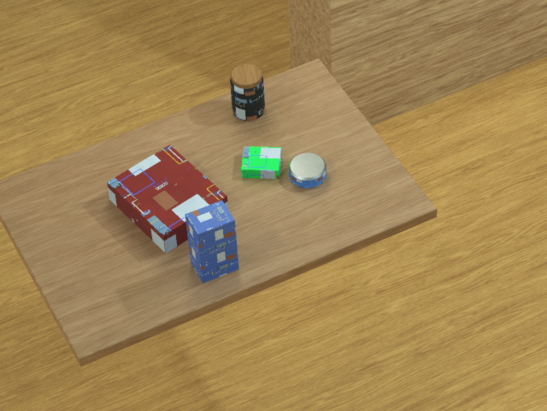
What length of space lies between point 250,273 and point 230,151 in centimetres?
36.7

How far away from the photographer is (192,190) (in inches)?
151.87

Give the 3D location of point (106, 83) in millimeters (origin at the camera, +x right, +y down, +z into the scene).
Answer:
(-514, -375, 5393)

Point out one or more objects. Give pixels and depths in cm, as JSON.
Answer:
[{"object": "can", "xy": [307, 170], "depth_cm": 391.7}]

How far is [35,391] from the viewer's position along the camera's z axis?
15.147ft

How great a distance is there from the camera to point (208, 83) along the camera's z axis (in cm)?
537.5

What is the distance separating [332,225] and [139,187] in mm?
434

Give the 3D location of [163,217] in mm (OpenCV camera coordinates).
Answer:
(-239, 27, 3807)

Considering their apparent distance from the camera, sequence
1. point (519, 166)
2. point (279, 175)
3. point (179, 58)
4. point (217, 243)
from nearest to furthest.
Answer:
point (217, 243) → point (279, 175) → point (519, 166) → point (179, 58)

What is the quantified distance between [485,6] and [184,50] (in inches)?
38.53

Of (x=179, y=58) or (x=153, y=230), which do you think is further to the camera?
(x=179, y=58)

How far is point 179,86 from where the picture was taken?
17.616 ft

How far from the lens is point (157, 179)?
12.743 feet

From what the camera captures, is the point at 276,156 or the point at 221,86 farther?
the point at 221,86

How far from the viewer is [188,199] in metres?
3.84

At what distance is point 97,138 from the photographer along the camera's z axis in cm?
523.5

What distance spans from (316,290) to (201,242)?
119.0 centimetres

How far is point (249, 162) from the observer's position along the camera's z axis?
3952mm
